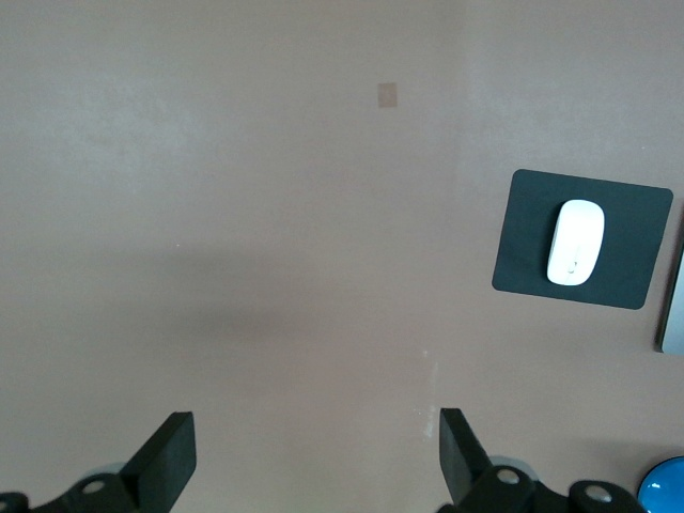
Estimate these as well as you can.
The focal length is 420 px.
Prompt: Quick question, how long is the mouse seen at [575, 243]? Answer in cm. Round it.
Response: 11 centimetres

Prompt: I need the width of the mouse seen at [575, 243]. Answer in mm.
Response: 59 millimetres

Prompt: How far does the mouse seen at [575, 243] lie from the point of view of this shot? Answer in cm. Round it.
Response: 52 centimetres

